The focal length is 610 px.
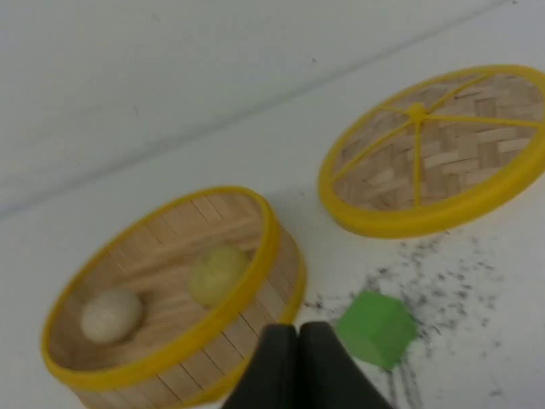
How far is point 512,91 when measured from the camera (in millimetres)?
529

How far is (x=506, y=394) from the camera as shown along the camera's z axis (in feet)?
1.141

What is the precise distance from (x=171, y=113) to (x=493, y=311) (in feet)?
1.986

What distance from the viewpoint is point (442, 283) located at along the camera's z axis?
43.5 cm

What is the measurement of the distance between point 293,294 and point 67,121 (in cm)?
57.5

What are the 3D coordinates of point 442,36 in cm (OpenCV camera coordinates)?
(20.4, -20.2, 74.3)

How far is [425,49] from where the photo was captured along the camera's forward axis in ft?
2.425

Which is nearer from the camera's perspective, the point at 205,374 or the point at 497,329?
the point at 497,329

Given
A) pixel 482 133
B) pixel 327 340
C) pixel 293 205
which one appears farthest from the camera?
pixel 293 205

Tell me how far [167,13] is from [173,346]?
1.682 ft

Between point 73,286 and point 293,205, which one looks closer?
point 73,286

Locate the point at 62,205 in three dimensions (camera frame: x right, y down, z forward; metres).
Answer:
(-0.332, 0.001, 0.975)

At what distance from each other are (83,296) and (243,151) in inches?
11.76

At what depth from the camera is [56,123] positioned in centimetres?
92.4

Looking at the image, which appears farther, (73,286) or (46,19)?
(46,19)

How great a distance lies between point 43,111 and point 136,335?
51.6cm

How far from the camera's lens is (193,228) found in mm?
603

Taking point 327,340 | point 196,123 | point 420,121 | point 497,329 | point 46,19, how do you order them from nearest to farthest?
point 327,340 < point 497,329 < point 420,121 < point 46,19 < point 196,123

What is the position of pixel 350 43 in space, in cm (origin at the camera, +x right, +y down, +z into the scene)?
(10.0, -20.7, 79.3)

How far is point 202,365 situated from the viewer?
1.426 feet

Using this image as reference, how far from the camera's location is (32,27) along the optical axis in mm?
831

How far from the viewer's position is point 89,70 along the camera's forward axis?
860 mm

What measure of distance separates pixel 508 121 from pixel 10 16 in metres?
0.655
